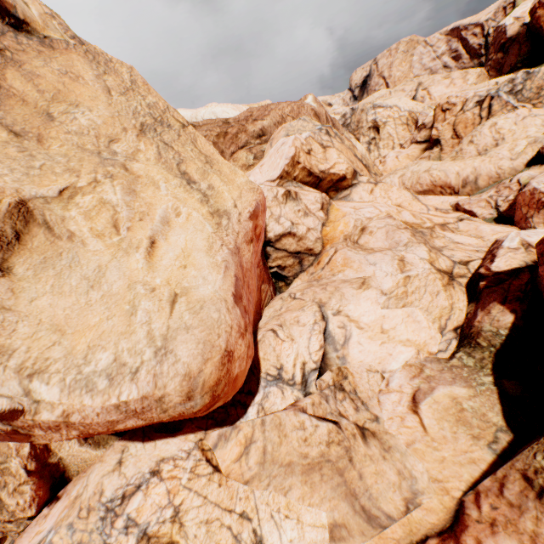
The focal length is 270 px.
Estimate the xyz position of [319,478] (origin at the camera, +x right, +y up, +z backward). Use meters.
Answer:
(1.21, -5.29, -6.98)

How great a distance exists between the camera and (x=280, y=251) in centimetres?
1401

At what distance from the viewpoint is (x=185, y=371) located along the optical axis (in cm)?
448

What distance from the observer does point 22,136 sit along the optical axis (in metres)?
7.01

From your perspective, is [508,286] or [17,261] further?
[508,286]

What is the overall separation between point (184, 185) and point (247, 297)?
378 centimetres

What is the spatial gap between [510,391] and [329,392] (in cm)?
488

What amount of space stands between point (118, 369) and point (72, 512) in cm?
476

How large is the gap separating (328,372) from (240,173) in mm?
7461

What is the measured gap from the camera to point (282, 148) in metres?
15.5

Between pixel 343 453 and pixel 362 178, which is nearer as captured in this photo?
pixel 343 453

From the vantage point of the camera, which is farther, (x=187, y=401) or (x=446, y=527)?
(x=446, y=527)

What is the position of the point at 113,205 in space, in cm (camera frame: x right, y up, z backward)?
(-367, 154, -630)

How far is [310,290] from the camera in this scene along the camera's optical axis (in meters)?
11.2

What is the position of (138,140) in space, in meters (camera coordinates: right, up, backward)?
(-4.38, 4.30, -8.91)

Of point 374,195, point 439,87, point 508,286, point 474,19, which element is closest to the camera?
point 508,286

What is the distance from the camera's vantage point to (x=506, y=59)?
2322 inches

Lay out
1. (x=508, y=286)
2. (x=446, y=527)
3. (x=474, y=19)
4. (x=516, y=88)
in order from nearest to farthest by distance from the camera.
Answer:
(x=446, y=527) < (x=508, y=286) < (x=516, y=88) < (x=474, y=19)

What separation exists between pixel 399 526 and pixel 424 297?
654 cm

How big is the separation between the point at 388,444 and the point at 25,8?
19830 millimetres

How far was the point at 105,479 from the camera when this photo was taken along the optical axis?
21.4 feet

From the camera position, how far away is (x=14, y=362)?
12.5 ft

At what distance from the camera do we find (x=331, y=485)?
22.9 ft
